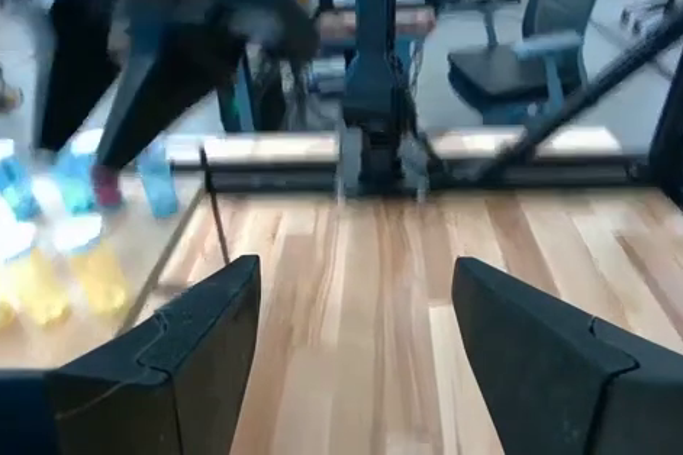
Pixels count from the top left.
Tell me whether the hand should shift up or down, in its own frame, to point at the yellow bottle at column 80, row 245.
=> You'd move down.
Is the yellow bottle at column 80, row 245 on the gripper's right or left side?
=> Easy: left.
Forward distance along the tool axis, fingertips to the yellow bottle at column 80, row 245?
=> Looks like 15.1 centimetres.
